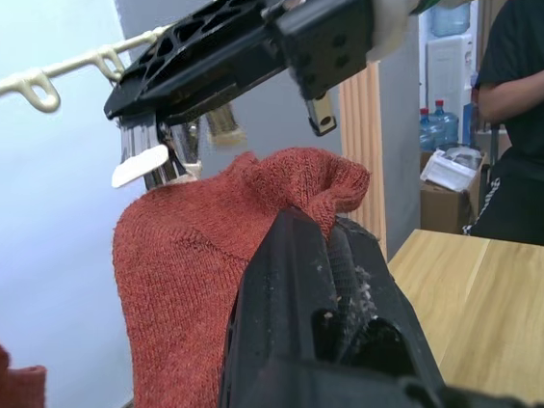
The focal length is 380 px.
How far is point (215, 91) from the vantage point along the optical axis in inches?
5.31

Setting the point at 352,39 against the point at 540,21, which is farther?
the point at 540,21

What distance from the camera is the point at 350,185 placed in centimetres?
10.3

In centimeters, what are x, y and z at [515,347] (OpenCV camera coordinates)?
(23.4, 13.8, 35.5)

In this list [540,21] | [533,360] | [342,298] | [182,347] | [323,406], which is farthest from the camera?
[540,21]

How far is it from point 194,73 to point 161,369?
0.092 metres

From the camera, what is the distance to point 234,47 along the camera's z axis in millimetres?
128

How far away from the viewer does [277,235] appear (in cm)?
7.4

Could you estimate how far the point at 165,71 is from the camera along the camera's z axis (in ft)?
0.430

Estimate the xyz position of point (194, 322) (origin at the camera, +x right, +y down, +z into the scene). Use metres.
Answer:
(-0.020, 0.030, 0.097)

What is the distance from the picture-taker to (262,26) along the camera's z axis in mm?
128

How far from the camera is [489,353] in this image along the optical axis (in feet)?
1.169

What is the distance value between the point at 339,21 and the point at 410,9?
0.033 meters

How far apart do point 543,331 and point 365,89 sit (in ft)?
1.035

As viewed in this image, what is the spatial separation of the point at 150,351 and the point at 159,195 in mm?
59

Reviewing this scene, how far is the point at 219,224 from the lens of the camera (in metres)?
0.123

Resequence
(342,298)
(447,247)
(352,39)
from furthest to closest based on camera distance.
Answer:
(447,247) > (352,39) > (342,298)

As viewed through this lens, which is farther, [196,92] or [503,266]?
[503,266]

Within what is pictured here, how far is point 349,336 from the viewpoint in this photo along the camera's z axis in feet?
0.204

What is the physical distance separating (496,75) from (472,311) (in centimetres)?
75.0

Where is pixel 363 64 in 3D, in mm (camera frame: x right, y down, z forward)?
(35, -53, 141)

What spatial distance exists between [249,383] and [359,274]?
0.088 ft

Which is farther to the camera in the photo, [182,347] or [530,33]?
[530,33]
